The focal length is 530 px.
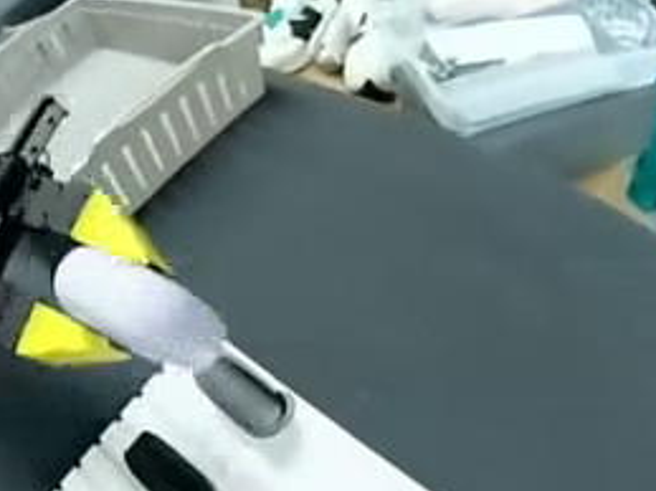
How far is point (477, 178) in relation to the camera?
37.5 centimetres

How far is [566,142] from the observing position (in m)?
0.614

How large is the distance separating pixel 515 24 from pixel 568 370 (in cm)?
56.3

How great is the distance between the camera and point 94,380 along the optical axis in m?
0.324

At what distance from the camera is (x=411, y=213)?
0.364 metres

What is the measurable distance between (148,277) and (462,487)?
196mm

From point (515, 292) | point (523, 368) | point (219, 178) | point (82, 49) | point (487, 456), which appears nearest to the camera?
point (487, 456)

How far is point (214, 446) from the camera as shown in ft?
0.906

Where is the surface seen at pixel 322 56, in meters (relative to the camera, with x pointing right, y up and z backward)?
(-0.008, 0.320, -0.863)

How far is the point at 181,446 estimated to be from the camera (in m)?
0.279

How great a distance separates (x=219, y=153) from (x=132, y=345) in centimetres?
31.4

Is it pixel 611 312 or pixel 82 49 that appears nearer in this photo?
pixel 611 312

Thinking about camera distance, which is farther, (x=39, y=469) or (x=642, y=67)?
(x=642, y=67)

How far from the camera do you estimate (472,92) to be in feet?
1.774

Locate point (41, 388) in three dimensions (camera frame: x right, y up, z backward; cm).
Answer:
(-20.2, -9.5, -32.7)

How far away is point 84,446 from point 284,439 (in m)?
0.134

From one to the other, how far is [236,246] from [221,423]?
133 millimetres

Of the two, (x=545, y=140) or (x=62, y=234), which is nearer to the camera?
(x=62, y=234)

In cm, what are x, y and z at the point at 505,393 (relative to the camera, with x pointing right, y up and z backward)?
(9.9, -8.0, -27.6)

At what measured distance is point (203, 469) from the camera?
26.9 cm

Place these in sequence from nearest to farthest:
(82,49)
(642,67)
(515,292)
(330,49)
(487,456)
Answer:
(487,456)
(515,292)
(642,67)
(82,49)
(330,49)

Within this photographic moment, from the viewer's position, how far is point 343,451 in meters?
0.264

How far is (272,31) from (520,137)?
0.496 m
